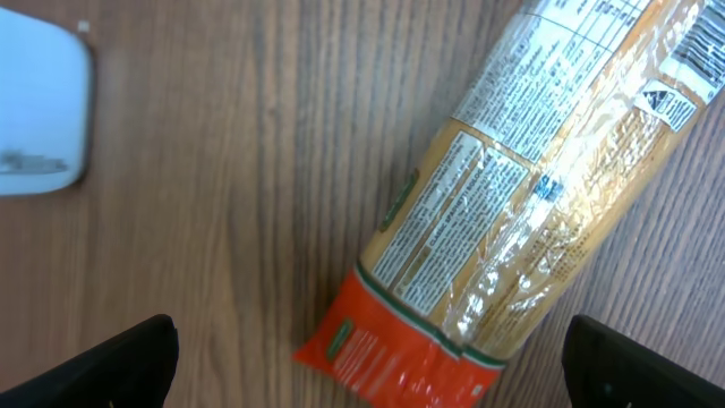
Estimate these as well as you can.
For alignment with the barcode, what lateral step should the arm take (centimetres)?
11.9 cm right, approximately.
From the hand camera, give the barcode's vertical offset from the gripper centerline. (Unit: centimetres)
Jog 6.4 cm up.
